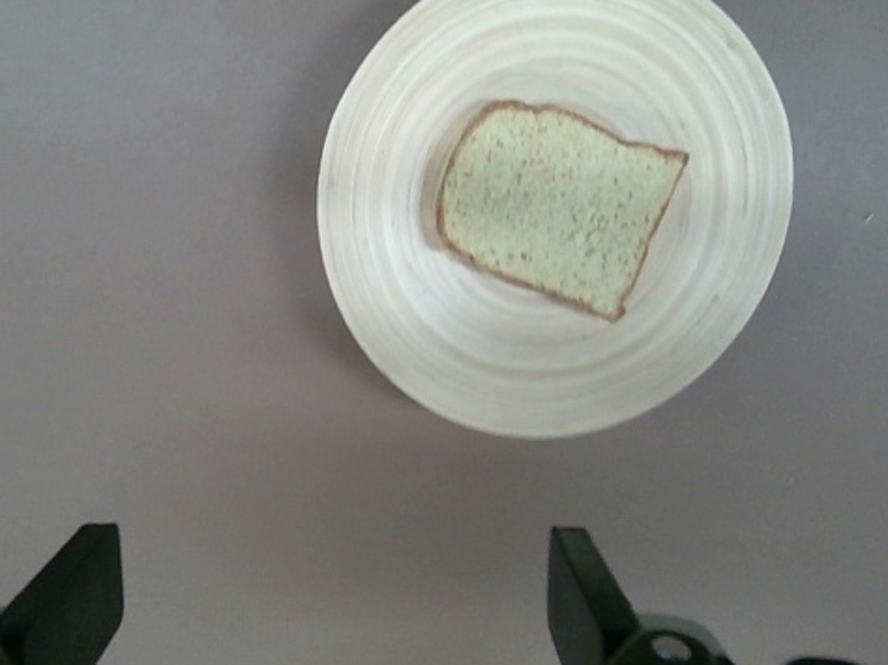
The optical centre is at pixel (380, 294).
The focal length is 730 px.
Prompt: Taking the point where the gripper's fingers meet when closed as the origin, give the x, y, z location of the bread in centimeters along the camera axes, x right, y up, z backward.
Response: 11.9, 12.0, -29.7

